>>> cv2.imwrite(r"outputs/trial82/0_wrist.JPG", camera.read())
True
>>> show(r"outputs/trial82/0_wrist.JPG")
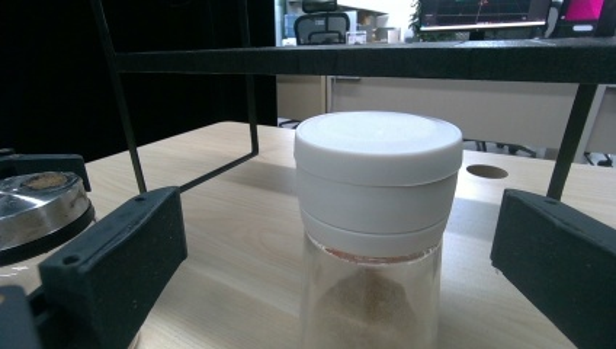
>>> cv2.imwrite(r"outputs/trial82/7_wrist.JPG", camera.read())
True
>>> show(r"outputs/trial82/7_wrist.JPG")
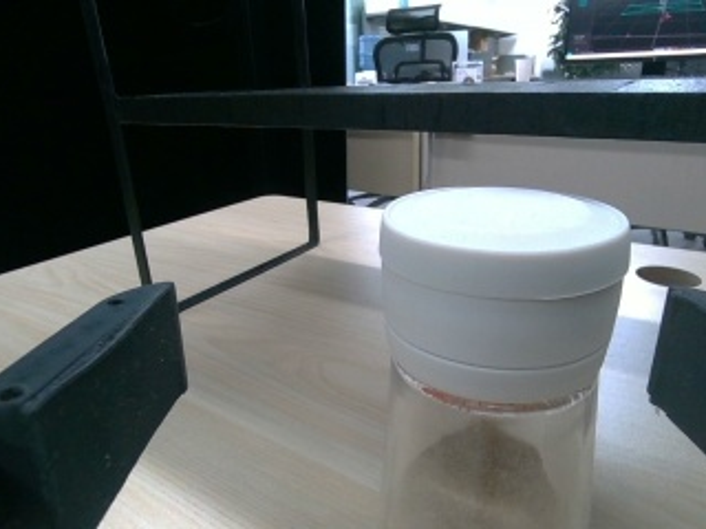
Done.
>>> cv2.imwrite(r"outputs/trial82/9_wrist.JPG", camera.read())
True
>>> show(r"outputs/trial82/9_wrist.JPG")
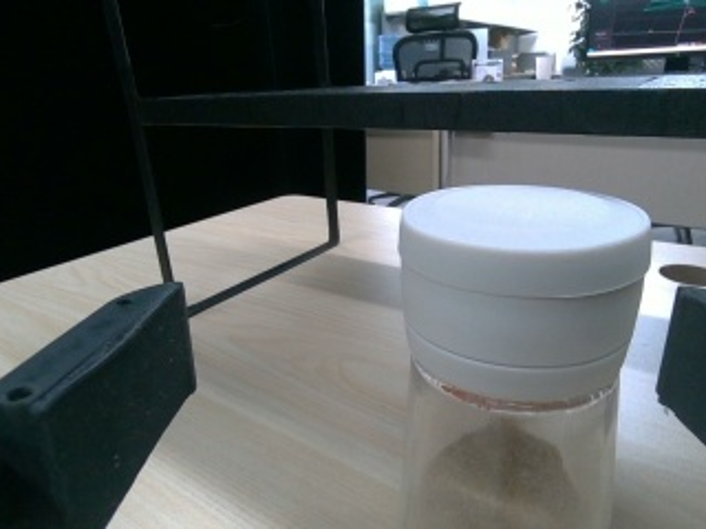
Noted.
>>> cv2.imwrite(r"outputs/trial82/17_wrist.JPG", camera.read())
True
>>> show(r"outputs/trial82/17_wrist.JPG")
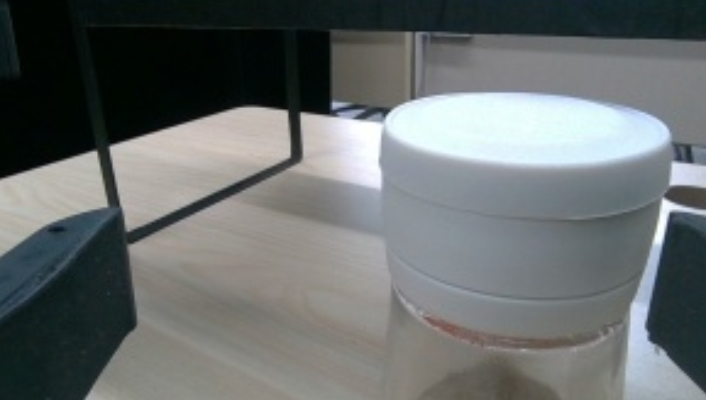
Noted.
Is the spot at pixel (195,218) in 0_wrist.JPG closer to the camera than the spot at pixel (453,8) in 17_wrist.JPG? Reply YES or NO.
NO
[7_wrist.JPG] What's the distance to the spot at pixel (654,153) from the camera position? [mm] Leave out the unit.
1439
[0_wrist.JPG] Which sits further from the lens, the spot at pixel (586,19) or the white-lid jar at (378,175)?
spot at pixel (586,19)
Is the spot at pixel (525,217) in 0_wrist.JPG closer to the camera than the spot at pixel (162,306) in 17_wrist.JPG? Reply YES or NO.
YES
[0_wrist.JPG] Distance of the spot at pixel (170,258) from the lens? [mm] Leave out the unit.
84
